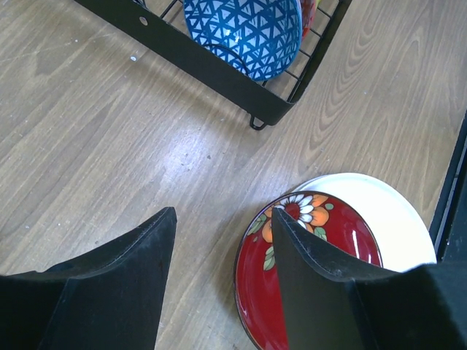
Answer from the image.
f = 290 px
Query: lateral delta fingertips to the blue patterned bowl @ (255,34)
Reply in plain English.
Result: Should be 29 millimeters right.
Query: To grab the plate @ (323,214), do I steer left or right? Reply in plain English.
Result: right
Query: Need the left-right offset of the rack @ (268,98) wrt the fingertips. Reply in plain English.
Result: Maybe 36 millimeters right.
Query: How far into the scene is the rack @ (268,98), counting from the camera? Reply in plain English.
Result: 258 millimeters from the camera.
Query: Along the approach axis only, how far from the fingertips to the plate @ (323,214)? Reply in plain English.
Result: 74 millimeters.
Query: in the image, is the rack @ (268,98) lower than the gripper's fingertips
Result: No.
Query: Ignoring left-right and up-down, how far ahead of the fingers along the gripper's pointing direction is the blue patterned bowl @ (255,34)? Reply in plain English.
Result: 238 millimeters ahead.
